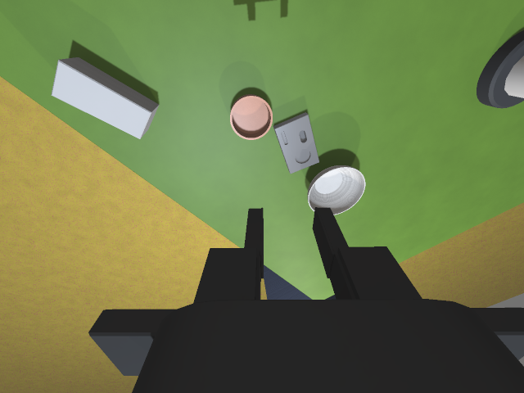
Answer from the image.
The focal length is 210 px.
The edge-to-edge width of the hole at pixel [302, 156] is 2 cm.
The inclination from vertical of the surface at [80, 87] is 90°.
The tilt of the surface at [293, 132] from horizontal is 0°.
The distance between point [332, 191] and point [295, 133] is 13 cm.
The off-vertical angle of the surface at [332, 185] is 90°.
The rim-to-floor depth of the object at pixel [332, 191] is 3 cm.
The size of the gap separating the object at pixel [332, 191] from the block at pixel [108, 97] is 22 cm.
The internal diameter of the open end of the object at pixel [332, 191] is 9 cm.
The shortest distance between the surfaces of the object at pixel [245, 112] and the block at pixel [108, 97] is 8 cm.
